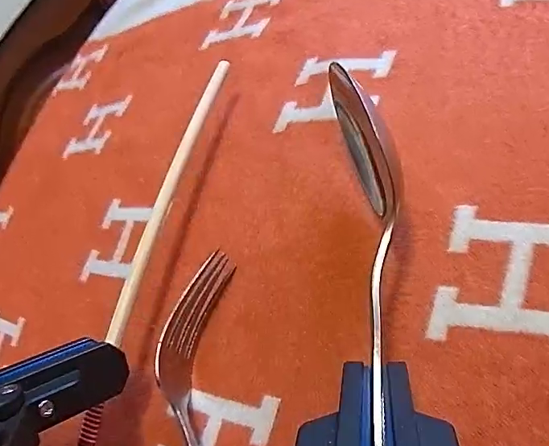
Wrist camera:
Question: ok so the spot at pixel (10, 334) and the spot at pixel (83, 3), which one is further away from the camera in this shot
Reply in plain English.
Answer: Between the spot at pixel (10, 334) and the spot at pixel (83, 3), the greater distance from the camera belongs to the spot at pixel (83, 3).

Question: ok so the spot at pixel (532, 243) and the spot at pixel (235, 428), which one is further away from the camera in this shot
Reply in plain English.
Answer: Between the spot at pixel (532, 243) and the spot at pixel (235, 428), the greater distance from the camera belongs to the spot at pixel (235, 428).

Question: ok so the spot at pixel (238, 18) and the spot at pixel (541, 55), which one is further away from the camera in this shot
Reply in plain English.
Answer: Between the spot at pixel (238, 18) and the spot at pixel (541, 55), the greater distance from the camera belongs to the spot at pixel (238, 18).

Question: How far back from the lens is the spot at pixel (453, 381), in m? Reply in plain English.
Answer: Measured from the camera, the spot at pixel (453, 381) is 0.125 m away.

Question: Tell me the distance between the spot at pixel (541, 55) and the spot at pixel (83, 3). Use m. Reply in plain English.
Answer: The 3D distance between the spot at pixel (541, 55) and the spot at pixel (83, 3) comes to 0.518 m.

Question: how far between the spot at pixel (235, 428) and the spot at pixel (453, 381)
Use m. Reply in plain English.
Answer: Between the spot at pixel (235, 428) and the spot at pixel (453, 381), the distance is 0.074 m.

